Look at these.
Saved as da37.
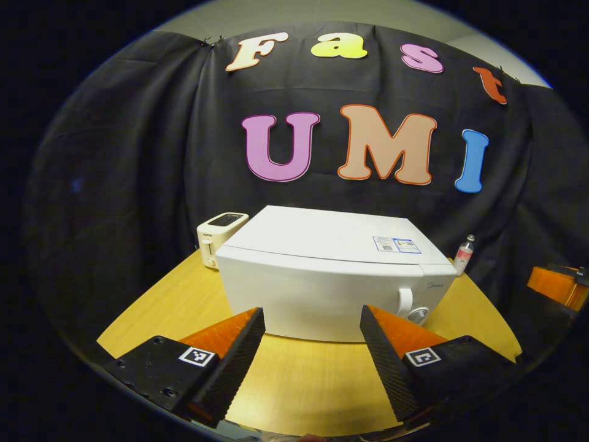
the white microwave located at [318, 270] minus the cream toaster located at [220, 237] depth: -32.3 centimetres
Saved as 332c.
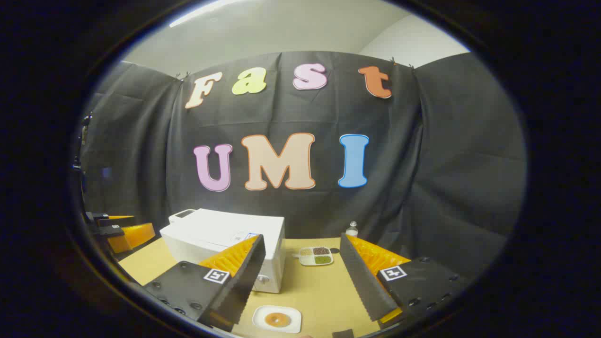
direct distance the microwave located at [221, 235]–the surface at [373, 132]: 85.4 centimetres
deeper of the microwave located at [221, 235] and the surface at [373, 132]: the surface at [373, 132]
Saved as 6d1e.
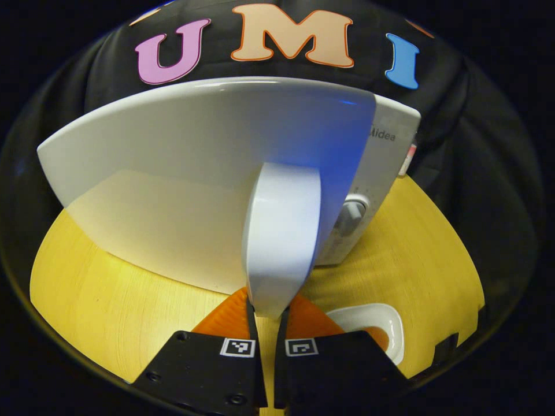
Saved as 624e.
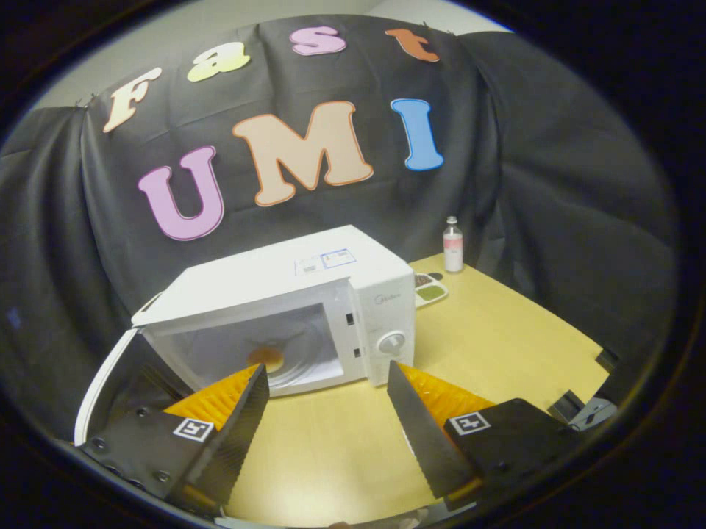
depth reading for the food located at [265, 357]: 40.0 centimetres
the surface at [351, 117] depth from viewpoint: 56.9 centimetres
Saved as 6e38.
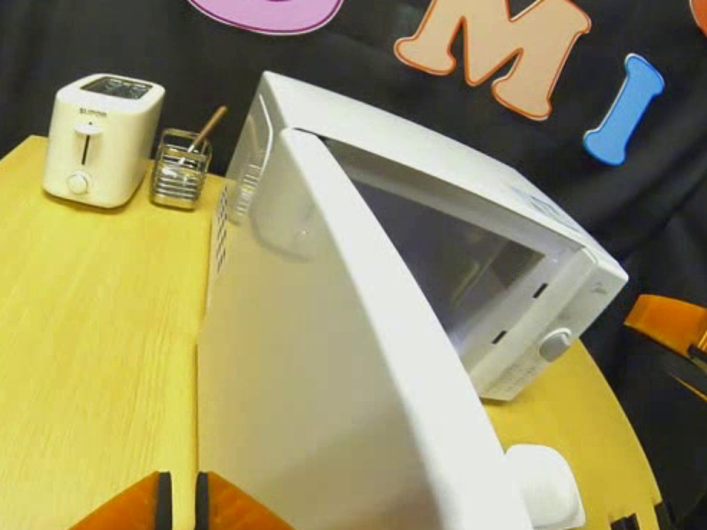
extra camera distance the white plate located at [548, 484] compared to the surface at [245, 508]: 35.2 centimetres
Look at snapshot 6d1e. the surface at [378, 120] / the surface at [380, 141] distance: 1.9 centimetres
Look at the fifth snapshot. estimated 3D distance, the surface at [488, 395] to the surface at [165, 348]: 39.2 centimetres
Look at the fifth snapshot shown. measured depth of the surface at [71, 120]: 44.5 centimetres
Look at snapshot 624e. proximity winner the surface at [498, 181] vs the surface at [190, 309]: the surface at [190, 309]
